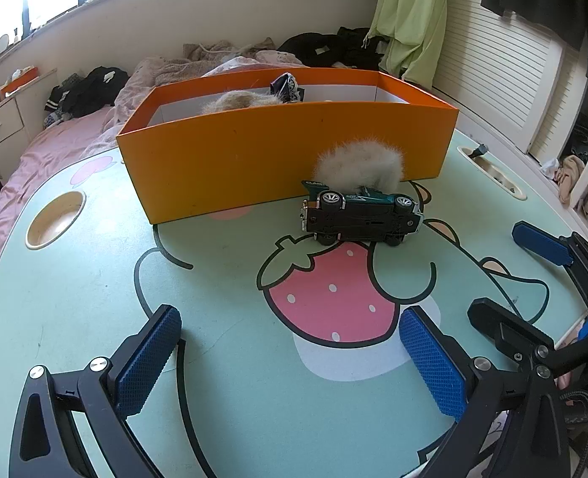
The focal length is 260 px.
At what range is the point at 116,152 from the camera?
0.762 ft

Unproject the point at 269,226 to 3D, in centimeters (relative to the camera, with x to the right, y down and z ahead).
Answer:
(-1.6, -0.8, 16.3)

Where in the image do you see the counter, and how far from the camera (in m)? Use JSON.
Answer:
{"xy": [104, 289], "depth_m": 0.123}

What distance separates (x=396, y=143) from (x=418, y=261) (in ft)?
0.279

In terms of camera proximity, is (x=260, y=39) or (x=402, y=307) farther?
(x=260, y=39)

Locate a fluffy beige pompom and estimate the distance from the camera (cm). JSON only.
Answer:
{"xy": [359, 164], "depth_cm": 14.8}

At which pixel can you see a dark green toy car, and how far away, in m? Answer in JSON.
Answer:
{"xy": [359, 215], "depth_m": 0.140}

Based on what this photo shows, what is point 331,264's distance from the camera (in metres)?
0.145

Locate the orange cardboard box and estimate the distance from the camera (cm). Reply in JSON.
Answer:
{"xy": [247, 171], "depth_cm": 15.1}

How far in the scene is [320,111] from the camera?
133mm

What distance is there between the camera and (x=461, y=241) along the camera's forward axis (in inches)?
6.27

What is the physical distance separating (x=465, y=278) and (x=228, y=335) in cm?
14.3

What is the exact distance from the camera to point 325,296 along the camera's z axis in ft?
0.428

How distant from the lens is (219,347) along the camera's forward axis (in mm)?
109

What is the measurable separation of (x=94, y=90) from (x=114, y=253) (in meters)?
1.184

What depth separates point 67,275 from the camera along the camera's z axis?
0.125m

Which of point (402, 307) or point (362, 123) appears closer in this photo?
point (402, 307)

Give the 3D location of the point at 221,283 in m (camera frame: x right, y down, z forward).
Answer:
(-0.038, 0.024, 0.133)

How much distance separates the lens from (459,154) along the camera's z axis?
0.257 m

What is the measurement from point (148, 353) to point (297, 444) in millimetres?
68

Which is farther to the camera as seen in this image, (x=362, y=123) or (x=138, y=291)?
(x=362, y=123)
